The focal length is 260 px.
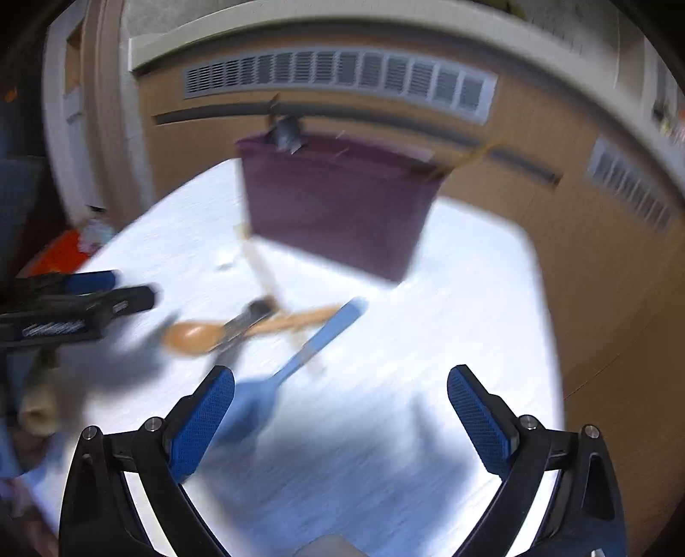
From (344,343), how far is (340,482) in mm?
101

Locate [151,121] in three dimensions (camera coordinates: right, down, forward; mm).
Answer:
(-492, -437, 441)

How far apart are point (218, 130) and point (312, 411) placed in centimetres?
54.5

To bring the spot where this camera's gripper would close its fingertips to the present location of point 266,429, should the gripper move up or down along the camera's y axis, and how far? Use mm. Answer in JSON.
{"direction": "down", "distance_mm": 50}

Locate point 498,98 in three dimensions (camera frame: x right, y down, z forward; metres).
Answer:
(0.226, -0.278, 0.253)

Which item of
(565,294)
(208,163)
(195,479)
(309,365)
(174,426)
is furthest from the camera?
(208,163)

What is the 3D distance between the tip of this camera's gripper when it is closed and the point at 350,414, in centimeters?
5.2

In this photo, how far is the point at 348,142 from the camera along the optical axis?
0.236 m

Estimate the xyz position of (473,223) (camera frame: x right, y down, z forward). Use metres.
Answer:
(0.200, -0.102, 0.354)

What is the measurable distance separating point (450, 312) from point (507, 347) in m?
0.065

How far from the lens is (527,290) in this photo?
260 mm

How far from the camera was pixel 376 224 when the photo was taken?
0.204 meters

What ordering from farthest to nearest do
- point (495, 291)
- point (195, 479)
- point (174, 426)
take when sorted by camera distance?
point (495, 291) > point (195, 479) > point (174, 426)

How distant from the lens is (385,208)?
0.625 feet

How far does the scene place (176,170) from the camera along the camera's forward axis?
1.738 feet

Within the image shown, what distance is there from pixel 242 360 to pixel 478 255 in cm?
28.6

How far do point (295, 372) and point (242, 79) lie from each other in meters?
0.496

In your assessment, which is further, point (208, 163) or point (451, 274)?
point (208, 163)

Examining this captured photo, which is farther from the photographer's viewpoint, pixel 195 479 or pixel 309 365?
pixel 309 365

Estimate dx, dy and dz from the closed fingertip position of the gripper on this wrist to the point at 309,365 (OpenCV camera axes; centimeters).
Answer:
(-2.3, 1.6, 5.0)

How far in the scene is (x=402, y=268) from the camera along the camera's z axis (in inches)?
9.06

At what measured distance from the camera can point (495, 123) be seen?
28.1cm

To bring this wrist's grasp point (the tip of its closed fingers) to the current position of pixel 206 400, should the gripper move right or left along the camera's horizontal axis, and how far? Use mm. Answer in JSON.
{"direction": "left", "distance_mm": 51}

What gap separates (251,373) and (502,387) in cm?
19.4

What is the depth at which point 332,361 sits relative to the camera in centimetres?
18.4

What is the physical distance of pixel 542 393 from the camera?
0.168 metres

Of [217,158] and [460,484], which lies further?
[217,158]
